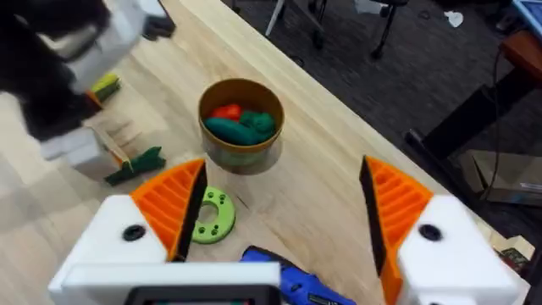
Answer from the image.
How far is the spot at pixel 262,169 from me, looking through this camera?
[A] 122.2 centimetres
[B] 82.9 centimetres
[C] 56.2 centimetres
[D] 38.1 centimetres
C
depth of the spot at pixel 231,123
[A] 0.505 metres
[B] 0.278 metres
A
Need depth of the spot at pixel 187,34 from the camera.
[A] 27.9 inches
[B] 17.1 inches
A
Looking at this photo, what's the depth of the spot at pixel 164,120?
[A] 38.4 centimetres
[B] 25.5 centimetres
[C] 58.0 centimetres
C
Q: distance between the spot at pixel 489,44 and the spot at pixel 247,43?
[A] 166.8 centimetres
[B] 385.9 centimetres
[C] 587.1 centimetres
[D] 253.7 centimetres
D
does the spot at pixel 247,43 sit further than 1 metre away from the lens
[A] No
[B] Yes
A
